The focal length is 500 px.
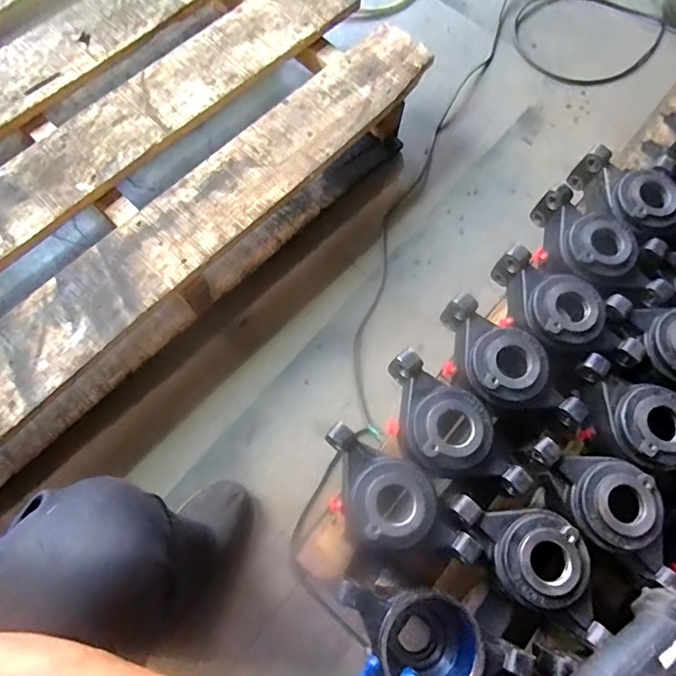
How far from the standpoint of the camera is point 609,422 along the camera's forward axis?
65.7 cm

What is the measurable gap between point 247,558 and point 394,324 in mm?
449

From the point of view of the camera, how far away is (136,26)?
91.0 cm

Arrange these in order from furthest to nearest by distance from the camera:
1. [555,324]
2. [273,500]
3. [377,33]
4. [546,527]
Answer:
[377,33] > [273,500] > [555,324] > [546,527]

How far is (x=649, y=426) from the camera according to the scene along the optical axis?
638 mm

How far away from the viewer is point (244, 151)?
829 millimetres

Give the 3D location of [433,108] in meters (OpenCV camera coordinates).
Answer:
(0.196, -0.475, 1.025)

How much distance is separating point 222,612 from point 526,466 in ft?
1.617

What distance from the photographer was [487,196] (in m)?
0.970

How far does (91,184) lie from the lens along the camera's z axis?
799 mm

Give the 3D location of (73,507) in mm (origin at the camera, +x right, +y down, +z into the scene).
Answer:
(-177, 114, 333)

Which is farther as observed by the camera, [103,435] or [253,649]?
[103,435]

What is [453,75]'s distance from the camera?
1051mm

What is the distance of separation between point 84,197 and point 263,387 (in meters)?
0.419

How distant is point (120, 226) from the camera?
771 millimetres

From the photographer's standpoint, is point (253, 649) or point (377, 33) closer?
point (253, 649)

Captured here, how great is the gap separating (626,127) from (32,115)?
114.0 cm

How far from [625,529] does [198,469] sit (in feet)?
1.968

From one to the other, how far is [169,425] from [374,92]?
0.679 meters

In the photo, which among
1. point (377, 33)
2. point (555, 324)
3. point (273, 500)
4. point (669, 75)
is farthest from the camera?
point (669, 75)

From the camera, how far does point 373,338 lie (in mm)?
868

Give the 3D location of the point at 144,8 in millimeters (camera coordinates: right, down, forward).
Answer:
(-362, -618, 930)

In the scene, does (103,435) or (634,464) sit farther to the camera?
(103,435)
